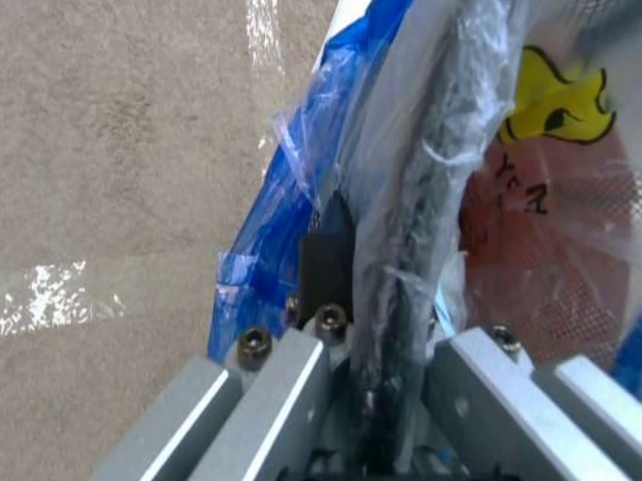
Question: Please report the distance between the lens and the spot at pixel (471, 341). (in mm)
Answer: About 86 millimeters

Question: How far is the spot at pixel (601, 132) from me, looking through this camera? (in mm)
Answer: About 168 millimeters

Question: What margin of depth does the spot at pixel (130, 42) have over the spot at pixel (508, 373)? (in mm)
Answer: About 314 millimeters

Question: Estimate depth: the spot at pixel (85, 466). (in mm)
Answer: About 327 millimeters

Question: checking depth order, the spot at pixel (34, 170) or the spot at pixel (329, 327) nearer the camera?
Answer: The spot at pixel (329, 327)

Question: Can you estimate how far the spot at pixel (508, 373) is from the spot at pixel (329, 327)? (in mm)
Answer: About 41 millimeters

